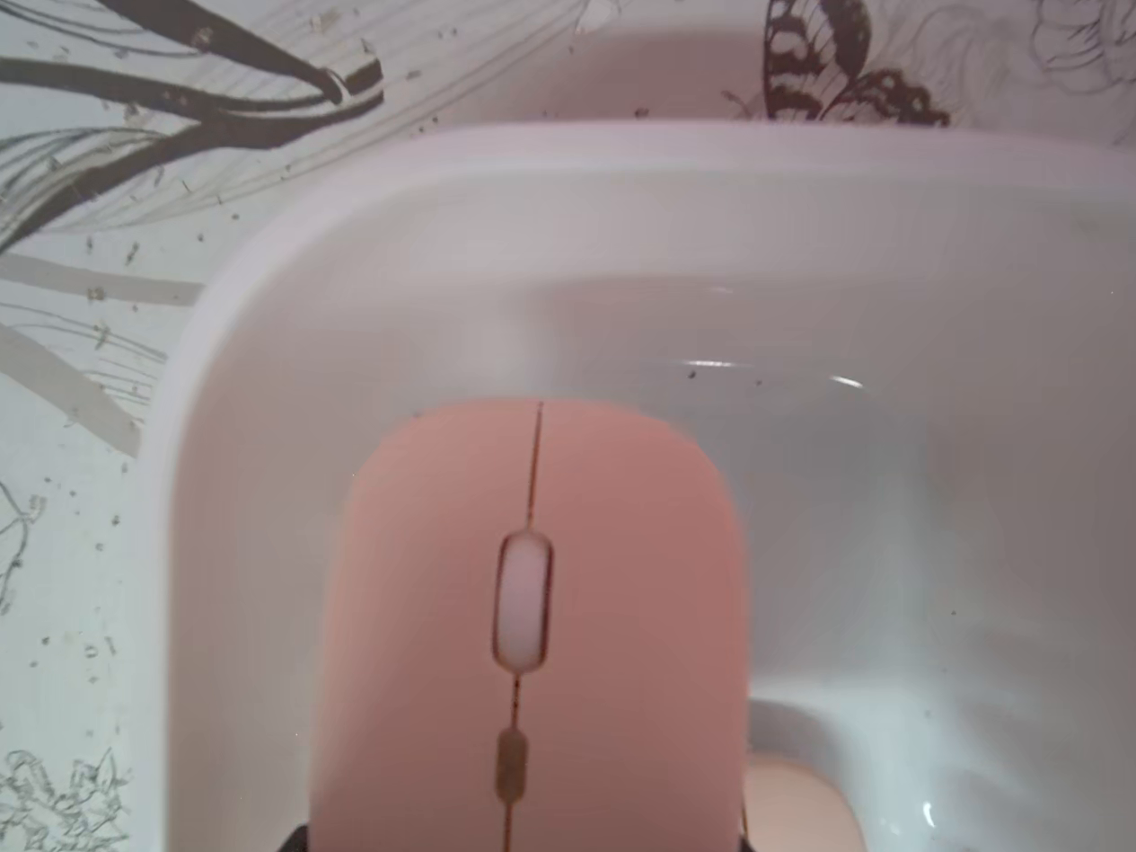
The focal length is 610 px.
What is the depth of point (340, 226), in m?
0.08
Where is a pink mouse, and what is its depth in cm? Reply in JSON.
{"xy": [527, 779], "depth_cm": 7.6}
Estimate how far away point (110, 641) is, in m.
0.15
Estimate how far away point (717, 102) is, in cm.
13.9
